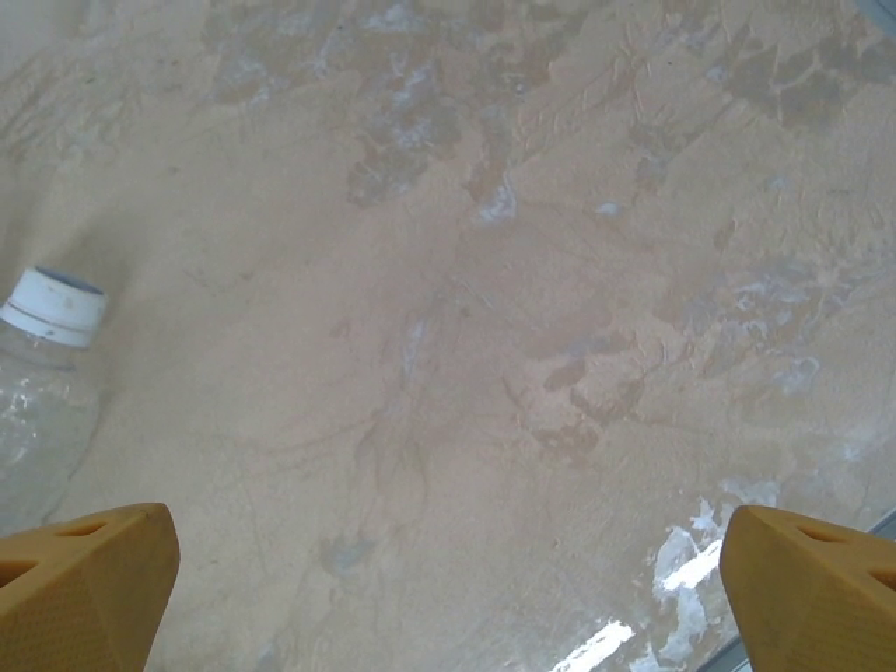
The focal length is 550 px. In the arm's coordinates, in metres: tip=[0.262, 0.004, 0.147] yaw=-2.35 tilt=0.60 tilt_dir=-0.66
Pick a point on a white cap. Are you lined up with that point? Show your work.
White cap: at (53, 307)
Spot straight below the gripper: (477, 457)
Gap right in the picture ≈ -0.156 m
Gap up in the picture ≈ 0.057 m
Picture right, in the arm's axes = (cos(yaw), sin(yaw)) = (cos(-2.35), sin(-2.35)) = (-0.703, -0.711)
Picture up, in the arm's axes = (-sin(yaw), cos(yaw)) = (0.711, -0.703)
Move = gap right × picture right + gap up × picture up = -0.156 × (-0.703, -0.711) + 0.057 × (0.711, -0.703) = (0.150, 0.071) m
Target = tip + move = (0.262, 0.004) + (0.150, 0.071) = (0.412, 0.075) m
Distance to move = √(0.150² + 0.071²) = 0.166 m
Lined up (within 0.02 m)? 0.166 ≥ 0.02, so no
